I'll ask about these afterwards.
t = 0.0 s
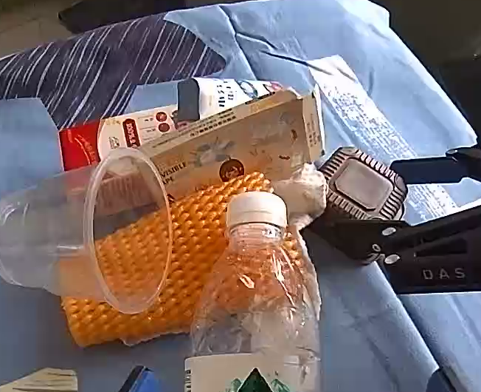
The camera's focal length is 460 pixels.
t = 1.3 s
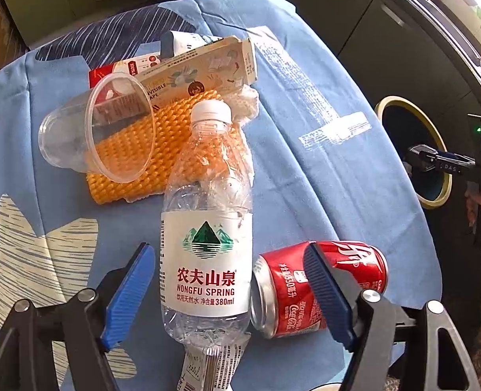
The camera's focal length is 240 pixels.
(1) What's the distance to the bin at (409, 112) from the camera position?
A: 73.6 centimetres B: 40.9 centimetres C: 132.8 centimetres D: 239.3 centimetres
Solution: B
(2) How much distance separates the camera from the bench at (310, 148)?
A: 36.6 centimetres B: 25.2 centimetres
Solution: B
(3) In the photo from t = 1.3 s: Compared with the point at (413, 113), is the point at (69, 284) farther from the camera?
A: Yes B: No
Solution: B
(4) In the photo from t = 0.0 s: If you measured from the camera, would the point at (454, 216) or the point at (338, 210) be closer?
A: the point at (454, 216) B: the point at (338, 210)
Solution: A
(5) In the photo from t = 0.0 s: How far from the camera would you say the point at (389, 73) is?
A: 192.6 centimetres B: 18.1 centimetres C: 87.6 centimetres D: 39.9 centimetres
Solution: D
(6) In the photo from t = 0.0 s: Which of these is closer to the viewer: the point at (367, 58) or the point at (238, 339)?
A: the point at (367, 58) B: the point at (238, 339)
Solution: B
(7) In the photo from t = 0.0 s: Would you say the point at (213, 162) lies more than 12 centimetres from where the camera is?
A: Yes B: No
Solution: A
